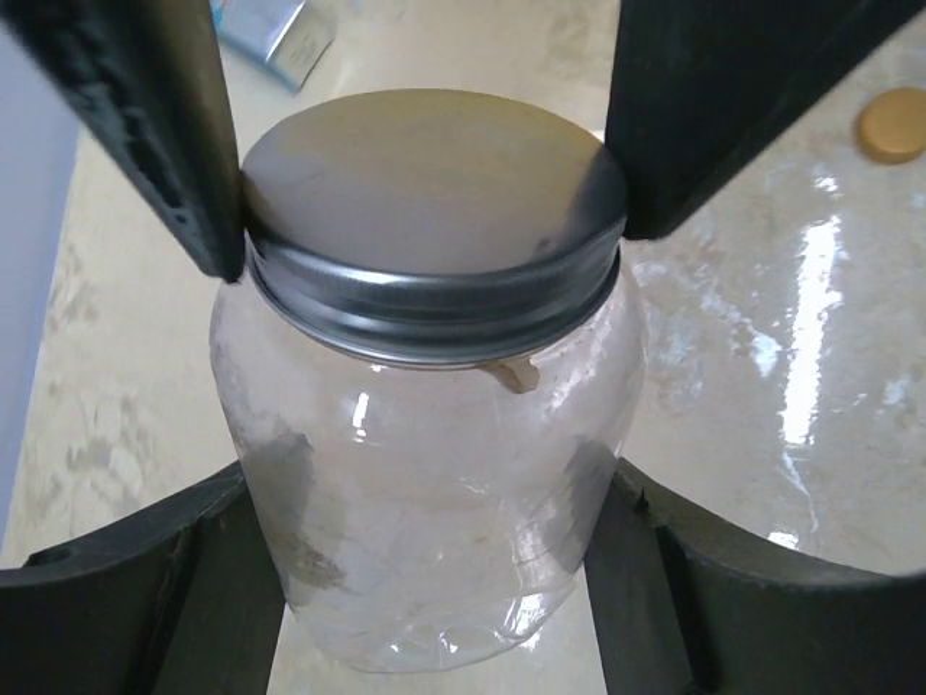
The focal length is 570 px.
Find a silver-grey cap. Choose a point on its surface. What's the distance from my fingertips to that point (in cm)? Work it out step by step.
Where the fingertips would meet: at (440, 445), depth ≈ 14.8 cm
Silver-grey cap: at (436, 228), depth ≈ 6.4 cm
Ahead = object depth - fingertip depth = 6.4 - 14.8 = -8.4 cm
Right of the fingertips ≈ 0.4 cm
Down from the fingertips ≈ -3.8 cm
Straight-line distance = sqrt(ahead^2 + right^2 + down^2) = sqrt((-8.4)^2 + 0.4^2 + (-3.8)^2) = 9.2 cm
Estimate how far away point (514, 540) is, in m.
0.092
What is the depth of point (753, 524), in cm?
32.1
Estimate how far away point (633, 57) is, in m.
0.074
